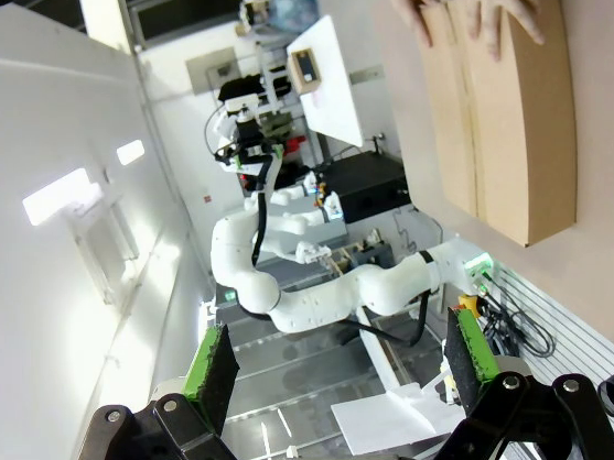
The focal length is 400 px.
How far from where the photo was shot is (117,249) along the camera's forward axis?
11.482 ft

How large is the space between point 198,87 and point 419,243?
14.888 ft

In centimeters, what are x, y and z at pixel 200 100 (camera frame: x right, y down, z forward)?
(-175.8, -211.4, 620.6)

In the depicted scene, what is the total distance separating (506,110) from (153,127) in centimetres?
644.5

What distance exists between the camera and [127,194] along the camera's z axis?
421.9 centimetres

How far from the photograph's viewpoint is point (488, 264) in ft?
3.486

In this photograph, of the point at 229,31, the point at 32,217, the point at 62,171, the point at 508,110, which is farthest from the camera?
the point at 229,31

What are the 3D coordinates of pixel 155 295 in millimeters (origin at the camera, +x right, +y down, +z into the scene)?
(-1639, 705, 4119)

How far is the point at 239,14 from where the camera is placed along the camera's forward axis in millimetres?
5970

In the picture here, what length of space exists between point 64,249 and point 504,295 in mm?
2745

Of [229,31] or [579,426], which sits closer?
[579,426]

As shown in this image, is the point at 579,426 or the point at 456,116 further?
the point at 456,116

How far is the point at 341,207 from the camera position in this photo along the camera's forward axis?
9.352 ft

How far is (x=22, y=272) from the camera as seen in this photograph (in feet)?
6.379

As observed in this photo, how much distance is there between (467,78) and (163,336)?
13.282 feet

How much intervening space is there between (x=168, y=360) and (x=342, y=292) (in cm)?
326.7

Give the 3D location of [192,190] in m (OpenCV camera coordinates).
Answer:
(-1.908, -0.650, 6.497)

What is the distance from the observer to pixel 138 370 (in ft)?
10.029

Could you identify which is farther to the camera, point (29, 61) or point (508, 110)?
point (29, 61)

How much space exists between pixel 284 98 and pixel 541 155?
19.063 ft

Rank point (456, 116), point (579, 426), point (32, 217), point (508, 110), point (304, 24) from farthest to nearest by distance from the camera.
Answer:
point (304, 24)
point (32, 217)
point (456, 116)
point (508, 110)
point (579, 426)

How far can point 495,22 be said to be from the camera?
39.9cm

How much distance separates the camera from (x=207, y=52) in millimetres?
6052
